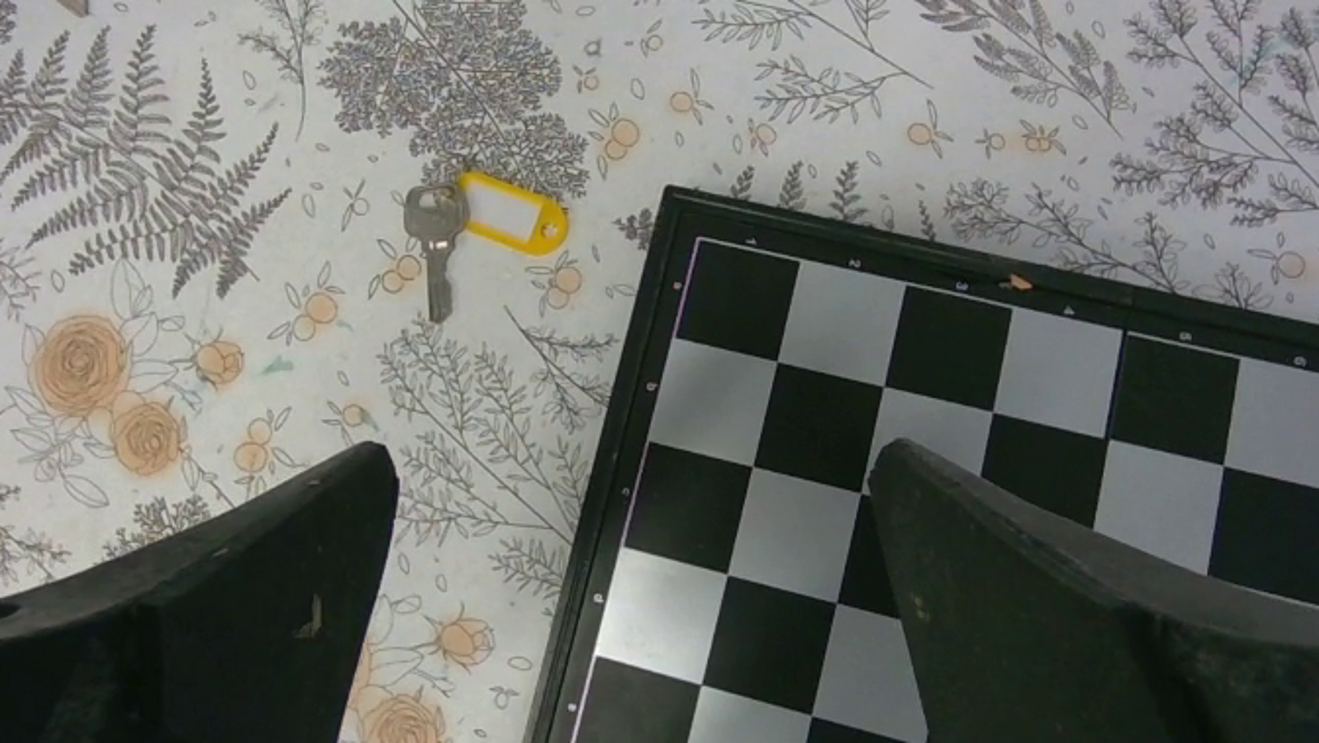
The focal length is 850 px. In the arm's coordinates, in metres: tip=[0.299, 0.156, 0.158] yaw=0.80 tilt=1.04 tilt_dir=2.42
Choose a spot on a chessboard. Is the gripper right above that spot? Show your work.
Chessboard: at (1231, 434)
Where the gripper would land: (673, 476)
Error right in the picture ~ 0.177 m
Error up in the picture ~ 0.010 m
Picture right, in the arm's axes = (cos(yaw), sin(yaw)) = (cos(0.80), sin(0.80)) = (0.697, 0.717)
Picture up, in the arm's axes = (-sin(yaw), cos(yaw)) = (-0.717, 0.697)
Move = error right * picture right + error up * picture up = 0.177 * (0.697, 0.717) + 0.010 * (-0.717, 0.697) = (0.116, 0.134) m
Target = tip + move = (0.299, 0.156) + (0.116, 0.134) = (0.415, 0.290) m
Length of the move = sqrt(0.116**2 + 0.134**2) = 0.177 m
Lined up (within 0.02 m)? 0.177 >= 0.02, so no
